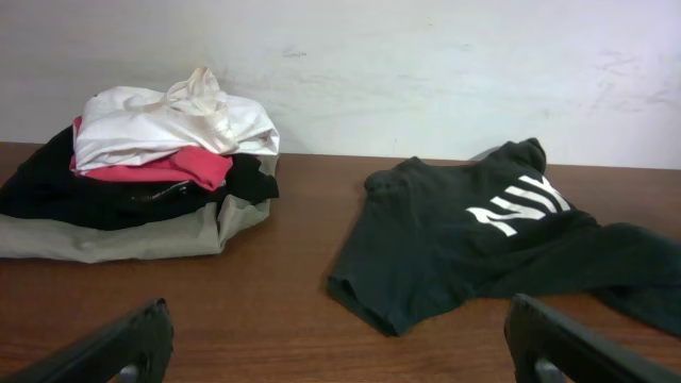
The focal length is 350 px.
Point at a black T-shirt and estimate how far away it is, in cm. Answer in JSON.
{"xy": [469, 232], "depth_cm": 42.4}
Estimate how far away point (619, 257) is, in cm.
34.5
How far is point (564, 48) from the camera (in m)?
0.562
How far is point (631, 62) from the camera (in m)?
0.579
